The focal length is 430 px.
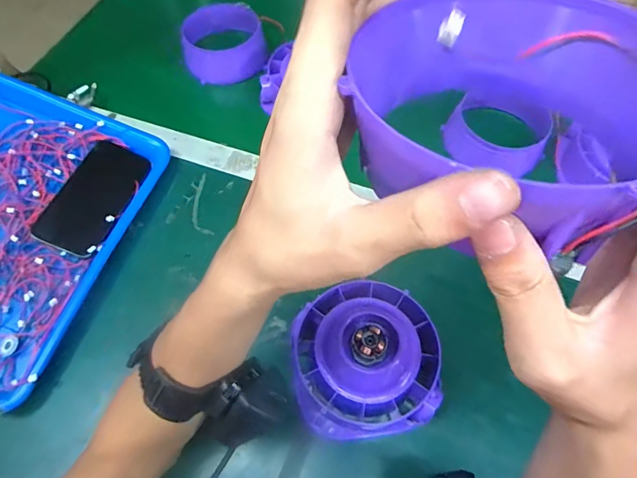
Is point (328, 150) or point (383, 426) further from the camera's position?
point (383, 426)

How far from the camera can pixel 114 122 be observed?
0.522 meters

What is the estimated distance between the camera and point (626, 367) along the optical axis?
0.151 meters

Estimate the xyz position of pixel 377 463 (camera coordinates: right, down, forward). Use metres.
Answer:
(0.053, 0.202, 0.385)

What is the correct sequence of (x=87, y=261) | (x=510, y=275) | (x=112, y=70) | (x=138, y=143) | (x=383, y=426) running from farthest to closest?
(x=112, y=70)
(x=138, y=143)
(x=87, y=261)
(x=383, y=426)
(x=510, y=275)

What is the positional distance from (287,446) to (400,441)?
4.13 inches

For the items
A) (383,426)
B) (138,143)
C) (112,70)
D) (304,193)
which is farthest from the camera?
(112,70)

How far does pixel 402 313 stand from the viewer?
40.1cm

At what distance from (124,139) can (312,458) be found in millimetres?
421

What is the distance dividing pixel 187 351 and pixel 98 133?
1.311 feet

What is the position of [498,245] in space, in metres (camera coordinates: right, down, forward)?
(0.058, 0.002, 0.136)

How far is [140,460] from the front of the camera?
0.310m

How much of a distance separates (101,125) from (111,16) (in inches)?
14.01

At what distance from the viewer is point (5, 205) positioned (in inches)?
18.51

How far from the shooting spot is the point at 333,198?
159mm

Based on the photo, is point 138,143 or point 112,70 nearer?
point 138,143

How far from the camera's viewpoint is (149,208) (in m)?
0.525

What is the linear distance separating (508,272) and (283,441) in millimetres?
319

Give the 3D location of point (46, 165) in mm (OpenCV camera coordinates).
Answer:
(-320, -86, 498)

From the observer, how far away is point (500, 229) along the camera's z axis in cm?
13.4

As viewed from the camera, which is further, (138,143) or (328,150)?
(138,143)

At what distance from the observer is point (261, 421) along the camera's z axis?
0.401 m

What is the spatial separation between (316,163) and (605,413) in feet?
0.469
